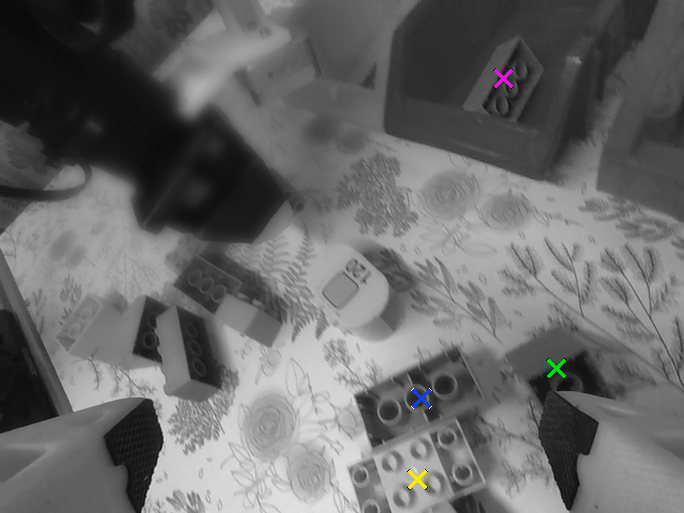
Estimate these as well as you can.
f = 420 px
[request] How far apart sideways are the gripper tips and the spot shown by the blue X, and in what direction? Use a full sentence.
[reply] The left/right gap between the gripper fingers and the spot shown by the blue X measures 4.0cm to the right.
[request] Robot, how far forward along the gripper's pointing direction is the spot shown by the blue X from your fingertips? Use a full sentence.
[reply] The spot shown by the blue X lies ahead of the gripper tips, along the gripper axis, by 9.7cm.
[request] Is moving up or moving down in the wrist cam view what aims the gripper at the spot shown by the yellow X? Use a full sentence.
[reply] To point right at the spot shown by the yellow X, the image-frame shift for the gripper is down.
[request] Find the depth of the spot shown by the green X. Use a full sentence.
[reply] From where the picture was taken, the spot shown by the green X is about 19.3cm away.
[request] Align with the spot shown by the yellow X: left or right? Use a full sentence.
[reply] To reach the spot shown by the yellow X, the hand has to go right.
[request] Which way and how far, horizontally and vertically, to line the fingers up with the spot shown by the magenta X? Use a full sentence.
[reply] Aligning the claw with the spot shown by the magenta X in the gripper frame takes 10.8cm to the right and 6.2cm up.
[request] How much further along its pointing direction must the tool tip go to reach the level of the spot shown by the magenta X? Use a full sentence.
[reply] Depth-wise, along the approach, the spot shown by the magenta X lies in front of the fingers by 23.3cm.
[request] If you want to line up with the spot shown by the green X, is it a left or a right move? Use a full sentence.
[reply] From the hand's current position, the spot shown by the green X is to the right.
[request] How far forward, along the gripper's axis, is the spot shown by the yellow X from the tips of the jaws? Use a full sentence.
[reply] Measured along the approach axis, the fingertips are short of the spot shown by the yellow X by 6.5cm.
